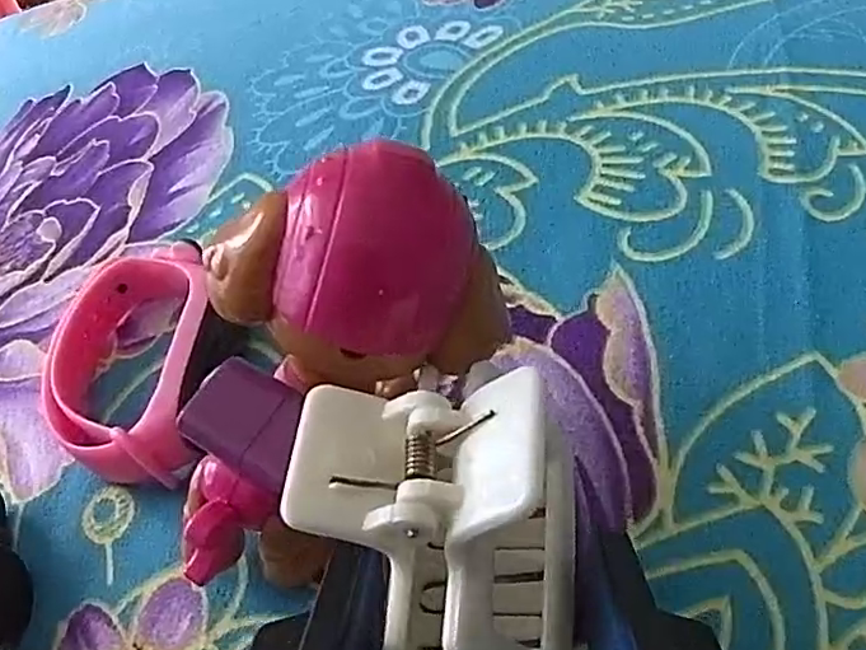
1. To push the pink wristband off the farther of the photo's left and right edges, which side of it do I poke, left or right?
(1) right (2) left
2
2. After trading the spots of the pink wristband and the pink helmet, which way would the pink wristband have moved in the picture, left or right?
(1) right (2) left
1
